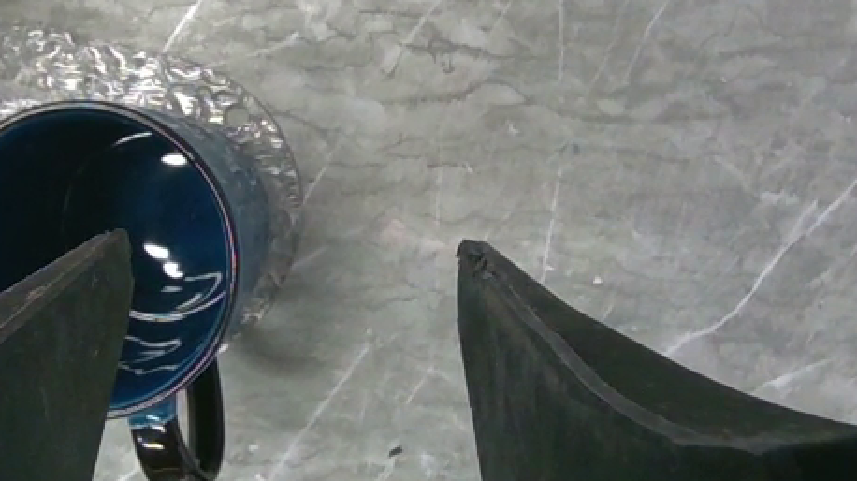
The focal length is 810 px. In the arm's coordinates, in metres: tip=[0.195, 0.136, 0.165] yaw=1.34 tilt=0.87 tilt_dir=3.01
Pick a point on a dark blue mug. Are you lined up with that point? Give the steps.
Dark blue mug: pixel (81, 171)
Going straight down, the gripper lands at: (356, 197)
Error right in the picture ≈ -0.095 m
Error up in the picture ≈ 0.010 m
Picture right, in the arm's axes = (cos(yaw), sin(yaw)) = (cos(1.34), sin(1.34)) = (0.229, 0.973)
Picture up, in the arm's axes = (-sin(yaw), cos(yaw)) = (-0.973, 0.229)
Move = error right · picture right + error up · picture up = -0.095 · (0.229, 0.973) + 0.010 · (-0.973, 0.229) = (-0.031, -0.090) m
Goal = tip + move = (0.195, 0.136) + (-0.031, -0.090) = (0.164, 0.046) m
Length of the move = √((-0.031)² + (-0.090)²) = 0.095 m
Lined up (within 0.02 m)? 0.095 ≥ 0.02, so no
